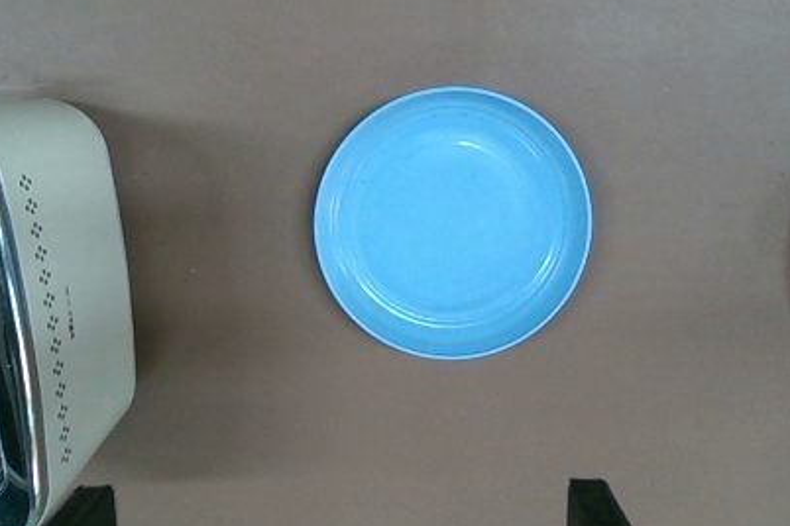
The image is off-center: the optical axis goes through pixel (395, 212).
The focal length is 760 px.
With the camera at the origin and axes x right, y down, z forward, what are the coordinates of the toaster in cm?
Answer: (-19.0, 4.8, 40.3)
